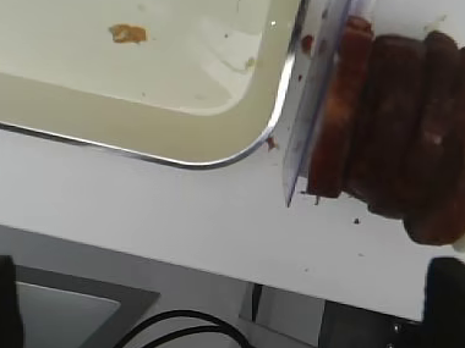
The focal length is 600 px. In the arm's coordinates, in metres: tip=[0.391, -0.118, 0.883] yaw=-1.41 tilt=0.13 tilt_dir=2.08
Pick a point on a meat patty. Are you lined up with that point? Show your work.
Meat patty: pixel (332, 148)
Spot straight below the gripper: (253, 123)
Gap right in the image ≈ 0.023 m
Gap up in the image ≈ 0.011 m (measured in the arm's xy plane; from this camera angle, the point appears below the landing spot)
Image right, in the arm's axes = (cos(yaw), sin(yaw)) = (cos(-1.41), sin(-1.41)) = (0.160, -0.987)
Image up, in the arm's axes = (-sin(yaw), cos(yaw)) = (0.987, 0.160)
Move = gap right · image right + gap up · image up = 0.023 · (0.160, -0.987) + 0.011 · (0.987, 0.160) = (0.015, -0.021) m
Target = tip + move = (0.391, -0.118) + (0.015, -0.021) = (0.406, -0.139) m
Distance to move = √(0.015² + (-0.021)²) = 0.026 m
Lined up (within 0.02 m)? 0.026 ≥ 0.02, so no
